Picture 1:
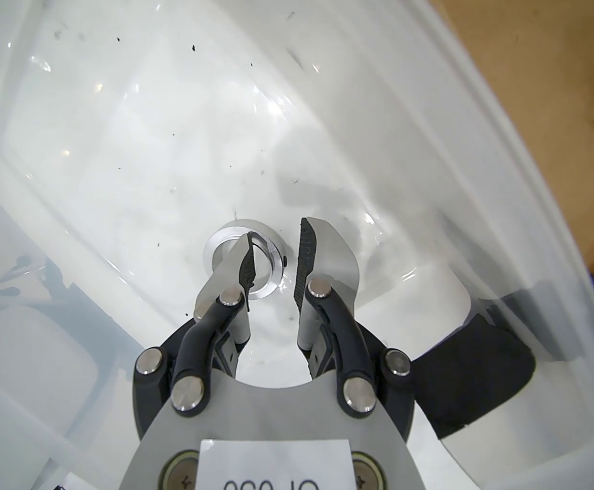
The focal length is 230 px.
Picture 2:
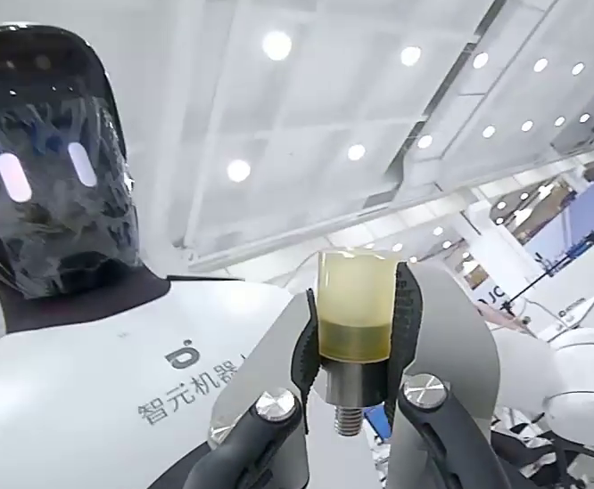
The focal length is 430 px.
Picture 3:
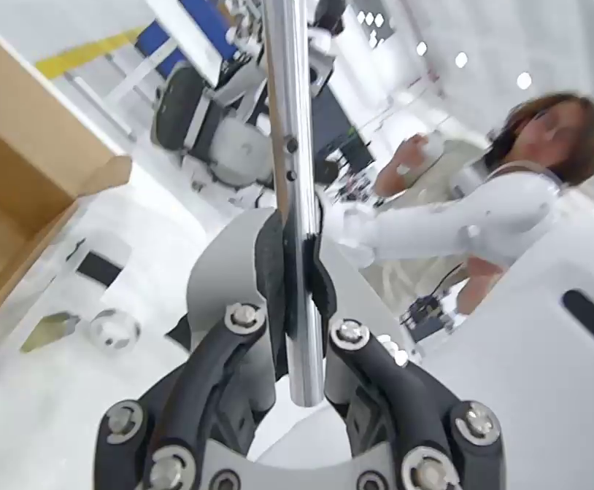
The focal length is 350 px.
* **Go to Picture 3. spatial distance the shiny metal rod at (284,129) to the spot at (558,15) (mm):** 5566
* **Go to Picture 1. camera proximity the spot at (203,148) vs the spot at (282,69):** spot at (282,69)
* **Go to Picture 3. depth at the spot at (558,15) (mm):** 3895
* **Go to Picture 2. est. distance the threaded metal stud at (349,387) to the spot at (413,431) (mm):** 35
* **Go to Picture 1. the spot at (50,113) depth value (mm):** 122
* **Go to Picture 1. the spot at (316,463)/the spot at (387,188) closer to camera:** spot at (316,463)
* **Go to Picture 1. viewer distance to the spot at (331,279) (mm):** 97
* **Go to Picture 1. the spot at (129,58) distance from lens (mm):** 105
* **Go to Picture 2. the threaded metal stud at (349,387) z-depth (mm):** 115
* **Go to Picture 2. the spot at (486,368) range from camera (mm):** 88
